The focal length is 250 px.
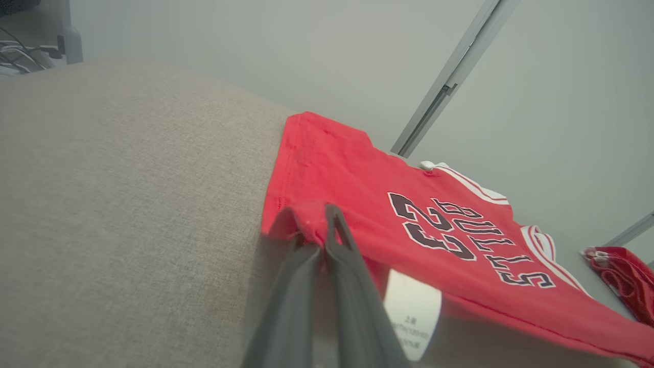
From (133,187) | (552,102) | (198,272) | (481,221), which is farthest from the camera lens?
(552,102)

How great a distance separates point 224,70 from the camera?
0.676m

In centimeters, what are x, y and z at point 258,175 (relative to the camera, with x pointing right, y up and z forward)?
(-6.7, 1.9, 24.1)

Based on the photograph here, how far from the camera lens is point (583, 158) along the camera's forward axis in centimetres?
79.6

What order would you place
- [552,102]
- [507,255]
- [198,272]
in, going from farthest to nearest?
1. [552,102]
2. [507,255]
3. [198,272]

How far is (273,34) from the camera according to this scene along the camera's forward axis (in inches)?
24.61

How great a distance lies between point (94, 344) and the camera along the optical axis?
0.113 metres

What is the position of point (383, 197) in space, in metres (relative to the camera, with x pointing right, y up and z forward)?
(0.061, -0.003, 0.280)

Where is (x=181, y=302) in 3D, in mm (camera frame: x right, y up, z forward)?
(-84, -61, 140)

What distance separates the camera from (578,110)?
2.334 ft

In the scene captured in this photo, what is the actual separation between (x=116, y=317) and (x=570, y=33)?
0.990 metres

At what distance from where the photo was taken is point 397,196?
301 millimetres

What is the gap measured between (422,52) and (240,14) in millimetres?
469

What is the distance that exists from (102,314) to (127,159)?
125 millimetres

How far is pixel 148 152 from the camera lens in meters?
0.210

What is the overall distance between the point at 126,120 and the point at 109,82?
0.092 meters

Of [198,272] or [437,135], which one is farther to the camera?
[437,135]

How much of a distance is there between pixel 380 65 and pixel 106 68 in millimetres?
583

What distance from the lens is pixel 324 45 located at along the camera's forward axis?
0.638 metres

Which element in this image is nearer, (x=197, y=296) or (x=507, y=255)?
(x=197, y=296)

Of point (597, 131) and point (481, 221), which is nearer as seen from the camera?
point (481, 221)

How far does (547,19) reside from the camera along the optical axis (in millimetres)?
590

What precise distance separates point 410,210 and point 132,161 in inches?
10.68
